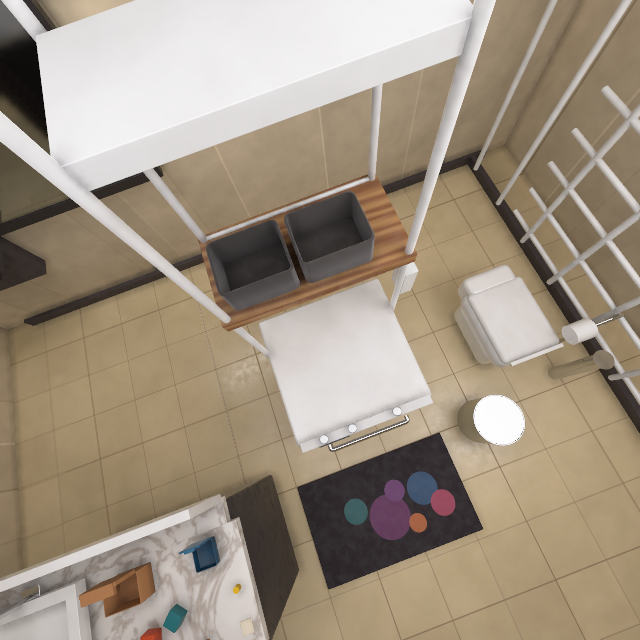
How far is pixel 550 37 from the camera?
1.96m

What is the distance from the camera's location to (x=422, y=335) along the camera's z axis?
2.34 meters

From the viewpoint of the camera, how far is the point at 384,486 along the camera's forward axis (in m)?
2.07

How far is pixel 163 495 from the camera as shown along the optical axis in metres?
2.19

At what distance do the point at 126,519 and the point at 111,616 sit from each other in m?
1.07

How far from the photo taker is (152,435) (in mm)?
2314

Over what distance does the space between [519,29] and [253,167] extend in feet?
5.32

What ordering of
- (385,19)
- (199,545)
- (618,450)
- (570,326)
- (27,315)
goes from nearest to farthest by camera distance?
(385,19), (199,545), (570,326), (618,450), (27,315)

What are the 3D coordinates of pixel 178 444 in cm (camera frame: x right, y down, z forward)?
(-94.0, 82.7, 227.9)

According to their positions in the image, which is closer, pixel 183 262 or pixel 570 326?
pixel 570 326

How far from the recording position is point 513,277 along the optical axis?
1991mm

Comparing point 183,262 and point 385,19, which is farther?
point 183,262

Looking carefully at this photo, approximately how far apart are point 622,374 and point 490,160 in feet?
5.89

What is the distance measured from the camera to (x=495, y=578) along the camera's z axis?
1894mm

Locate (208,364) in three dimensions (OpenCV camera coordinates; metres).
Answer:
(-0.789, 0.315, 2.426)

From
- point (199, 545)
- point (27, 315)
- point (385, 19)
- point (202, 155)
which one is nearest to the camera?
point (385, 19)

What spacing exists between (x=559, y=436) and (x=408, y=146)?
209.9 cm

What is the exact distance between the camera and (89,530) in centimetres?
217.2

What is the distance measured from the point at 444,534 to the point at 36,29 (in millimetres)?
2494

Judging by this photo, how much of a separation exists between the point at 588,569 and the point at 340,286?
2171mm

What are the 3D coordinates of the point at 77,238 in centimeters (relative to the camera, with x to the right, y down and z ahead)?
(-147.7, -49.6, 208.9)

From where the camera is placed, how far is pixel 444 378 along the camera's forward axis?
2241mm

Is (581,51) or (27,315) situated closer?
(581,51)
